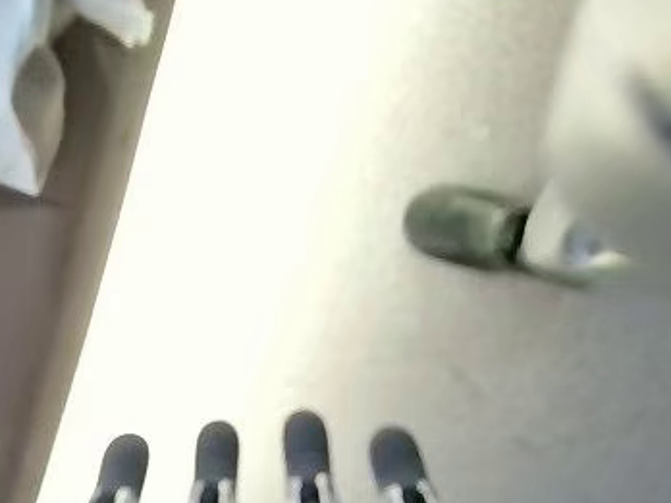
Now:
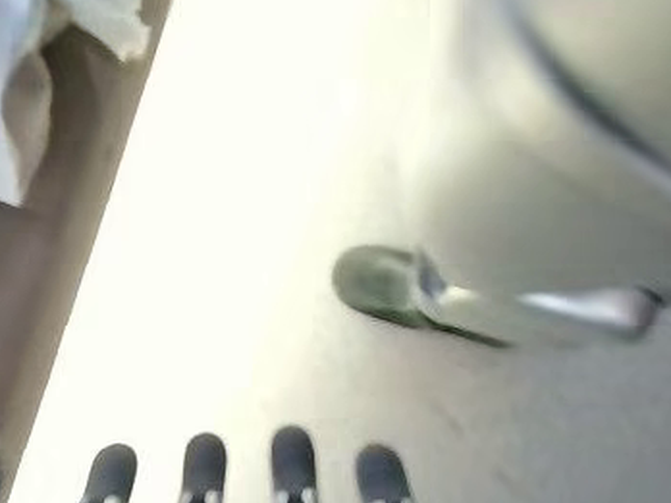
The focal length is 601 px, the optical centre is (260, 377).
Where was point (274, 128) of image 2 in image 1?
[286, 104]
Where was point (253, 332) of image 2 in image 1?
[271, 310]
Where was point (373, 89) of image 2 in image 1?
[383, 58]
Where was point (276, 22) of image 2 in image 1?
out of view
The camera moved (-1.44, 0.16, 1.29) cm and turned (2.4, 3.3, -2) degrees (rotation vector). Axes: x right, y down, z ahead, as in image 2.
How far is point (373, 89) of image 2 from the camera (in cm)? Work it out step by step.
In image 1: (383, 58)
Lens distortion: too large to triangulate
Estimated depth ≈ 56.0 cm
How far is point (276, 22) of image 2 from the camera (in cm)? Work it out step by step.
In image 1: out of view, so can't triangulate
Estimated depth ≈ 56.4 cm
